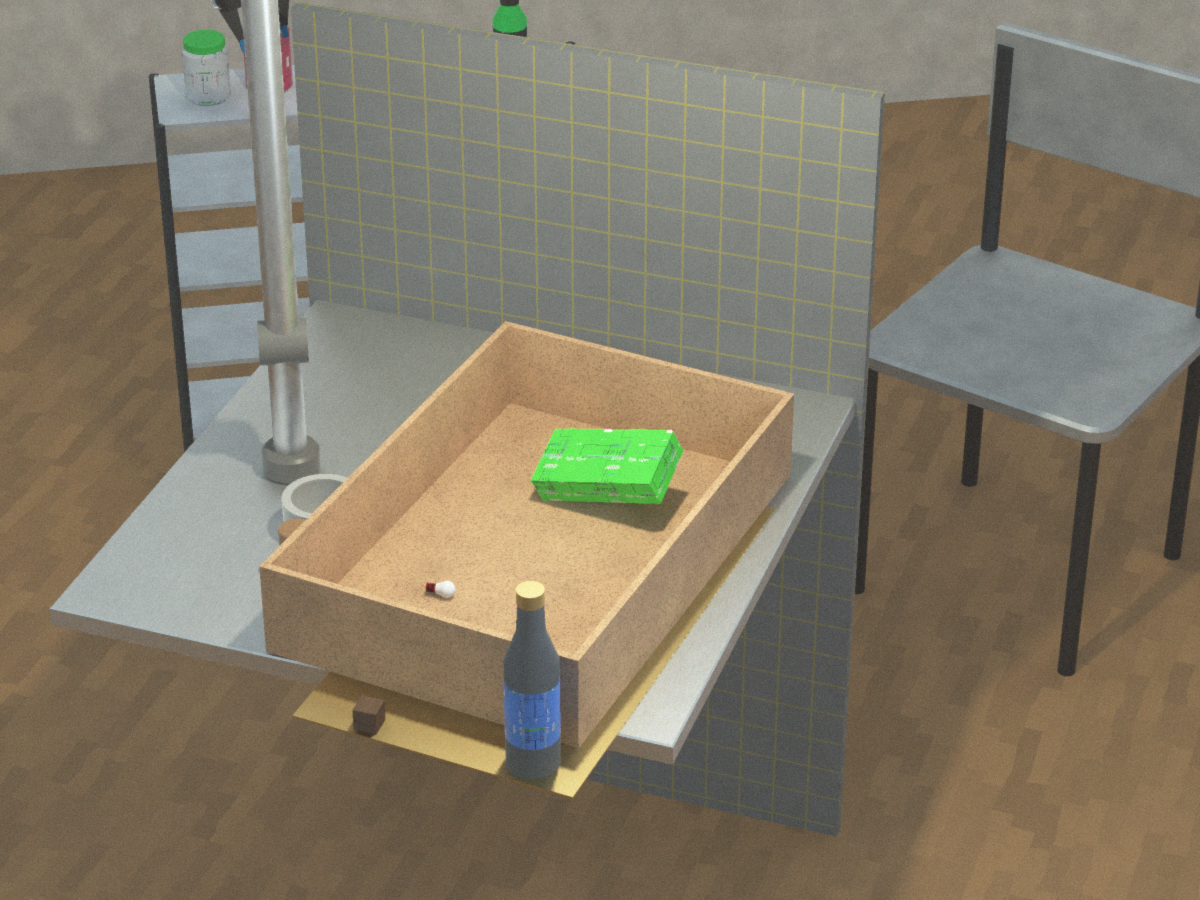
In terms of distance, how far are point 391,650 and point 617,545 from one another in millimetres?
382

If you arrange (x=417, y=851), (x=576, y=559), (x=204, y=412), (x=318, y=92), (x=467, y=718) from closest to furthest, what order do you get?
(x=467, y=718) < (x=576, y=559) < (x=318, y=92) < (x=417, y=851) < (x=204, y=412)

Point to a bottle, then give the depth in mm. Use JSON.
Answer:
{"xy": [531, 690], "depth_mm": 3046}

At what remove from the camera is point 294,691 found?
4.453 m

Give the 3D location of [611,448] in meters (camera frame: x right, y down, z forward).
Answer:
(0.014, -0.002, 3.510)

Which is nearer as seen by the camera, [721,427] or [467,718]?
[467,718]

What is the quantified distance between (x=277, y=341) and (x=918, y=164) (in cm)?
268.2

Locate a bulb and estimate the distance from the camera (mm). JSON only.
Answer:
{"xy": [441, 588], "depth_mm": 3374}

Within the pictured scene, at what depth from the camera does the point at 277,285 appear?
11.360 feet

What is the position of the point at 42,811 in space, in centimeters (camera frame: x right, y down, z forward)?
(-81.6, 52.9, 421.5)

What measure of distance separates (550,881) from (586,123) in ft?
3.638

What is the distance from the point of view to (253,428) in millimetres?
3702

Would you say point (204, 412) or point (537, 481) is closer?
point (537, 481)

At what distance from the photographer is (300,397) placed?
355.0 centimetres

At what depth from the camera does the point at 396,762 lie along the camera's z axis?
4.309 metres

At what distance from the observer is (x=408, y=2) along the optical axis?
229.67 inches

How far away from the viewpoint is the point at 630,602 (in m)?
3.193

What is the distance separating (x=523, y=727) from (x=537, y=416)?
72.5 cm

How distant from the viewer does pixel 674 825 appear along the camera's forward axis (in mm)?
4189
